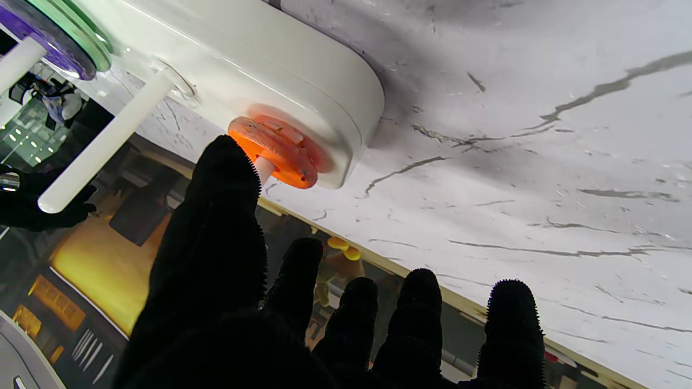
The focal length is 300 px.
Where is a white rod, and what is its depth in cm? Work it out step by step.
Position in the image: (85, 166)
Opposite edges: (44, 211), (168, 78)
Apparent span = √((168 − 44)² + (211 − 78)²) = 182 px
Real span ≈ 8.3 cm
Distance = focal length × real span ÷ apparent span = 300 × 8.3 ÷ 182 = 13.7 cm
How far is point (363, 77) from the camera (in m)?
0.12
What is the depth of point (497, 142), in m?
0.12
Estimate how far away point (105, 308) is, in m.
0.86
